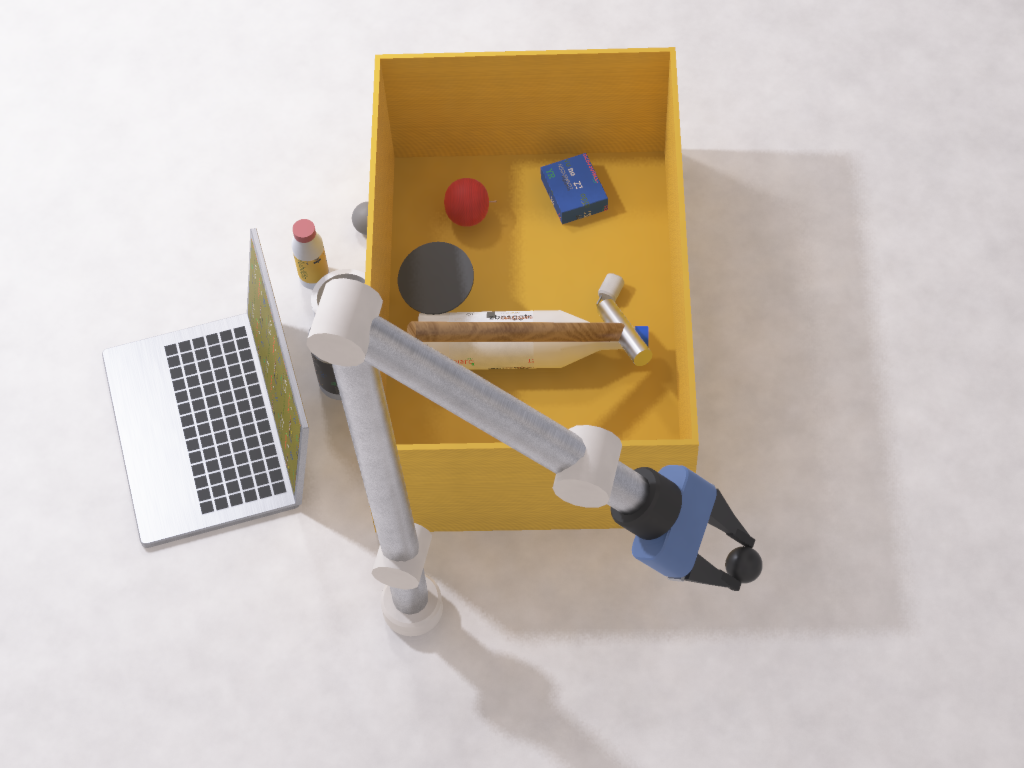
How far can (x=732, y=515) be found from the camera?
2.011 meters

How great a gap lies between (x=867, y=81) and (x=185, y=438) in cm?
110.8

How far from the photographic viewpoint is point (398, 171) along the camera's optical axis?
2699 mm

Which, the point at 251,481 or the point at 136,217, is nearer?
the point at 251,481

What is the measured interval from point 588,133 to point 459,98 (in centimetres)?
19.6

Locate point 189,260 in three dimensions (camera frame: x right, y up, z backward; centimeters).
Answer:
(-44.9, 17.2, -263.8)

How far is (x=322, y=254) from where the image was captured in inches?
100.60

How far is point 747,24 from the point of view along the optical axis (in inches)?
110.93

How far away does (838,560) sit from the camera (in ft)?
7.786

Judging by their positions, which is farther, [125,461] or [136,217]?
[136,217]

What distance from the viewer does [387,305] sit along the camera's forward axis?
256.0 centimetres

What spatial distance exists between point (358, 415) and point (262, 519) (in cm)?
57.8

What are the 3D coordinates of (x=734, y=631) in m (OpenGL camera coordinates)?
(0.273, -0.304, -2.330)

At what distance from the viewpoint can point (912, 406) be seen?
248.1 centimetres

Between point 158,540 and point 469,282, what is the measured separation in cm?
52.2

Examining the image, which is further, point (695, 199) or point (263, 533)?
point (695, 199)

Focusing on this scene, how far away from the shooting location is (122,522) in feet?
7.989
